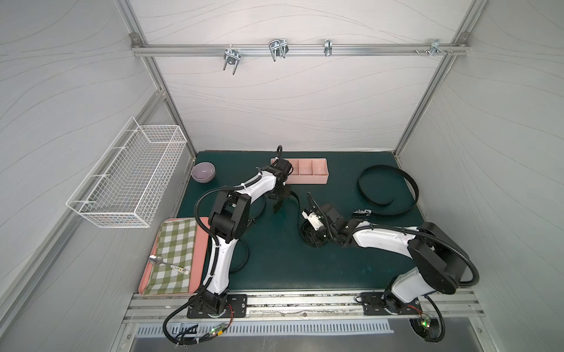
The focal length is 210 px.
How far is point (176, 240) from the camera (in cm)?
90.0
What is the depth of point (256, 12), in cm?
74.8
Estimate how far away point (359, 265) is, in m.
0.84
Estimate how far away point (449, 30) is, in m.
0.80
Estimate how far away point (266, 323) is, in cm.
72.2
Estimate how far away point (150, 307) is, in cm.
75.9
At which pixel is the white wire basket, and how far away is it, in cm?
(127, 187), 69.4 cm
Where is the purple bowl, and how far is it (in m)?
(203, 172), 1.102 m
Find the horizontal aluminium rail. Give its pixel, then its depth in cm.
(137, 50), 78.2 cm
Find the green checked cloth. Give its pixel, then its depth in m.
(176, 241), 0.895 m
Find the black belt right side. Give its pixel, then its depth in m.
(364, 212), 0.956 m
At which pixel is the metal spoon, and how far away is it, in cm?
(153, 259), 82.8 cm
